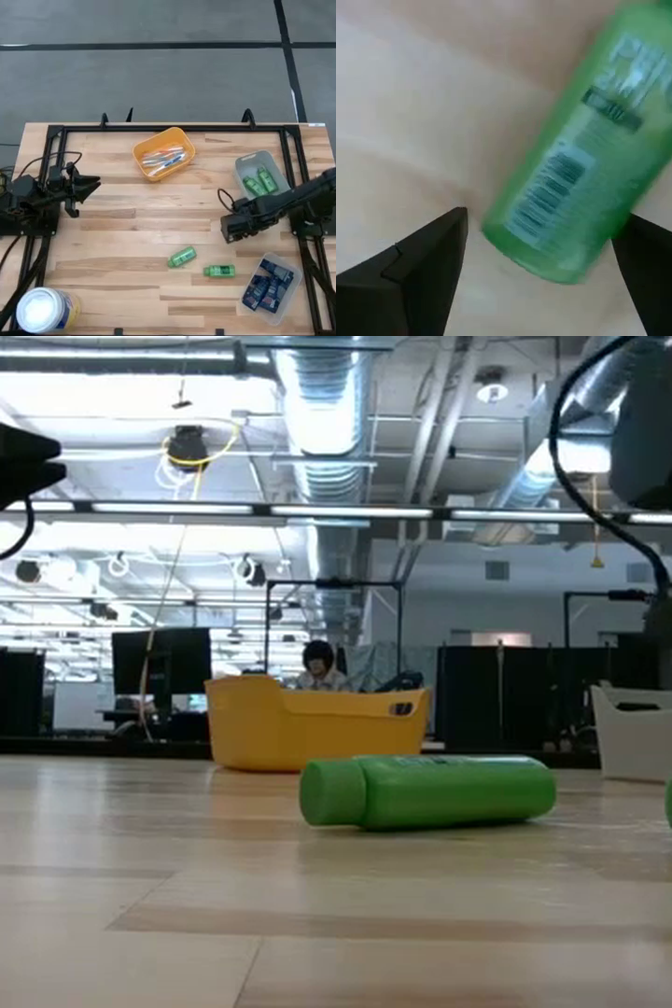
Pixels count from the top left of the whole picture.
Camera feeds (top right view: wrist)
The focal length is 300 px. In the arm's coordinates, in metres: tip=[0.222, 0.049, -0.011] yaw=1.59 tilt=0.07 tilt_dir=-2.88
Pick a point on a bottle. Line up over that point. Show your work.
Bottle: at (613, 140)
Spot straight below the gripper: (539, 220)
Offset right in the picture ≈ 0.016 m
Offset up in the picture ≈ 0.035 m
Picture right, in the arm's axes = (cos(yaw), sin(yaw)) = (cos(1.59), sin(1.59)) = (-0.019, 1.000)
Picture up, in the arm's axes = (-sin(yaw), cos(yaw)) = (-1.000, -0.019)
Move = offset right × picture right + offset up × picture up = 0.016 × (-0.019, 1.000) + 0.035 × (-1.000, -0.019) = (-0.035, 0.015) m
Goal = tip + move = (0.222, 0.049) + (-0.035, 0.015) = (0.187, 0.064) m
Distance to move = √((-0.035)² + 0.015²) = 0.038 m
Lined up before the move (within 0.02 m)? 0.038 ≥ 0.02, so no
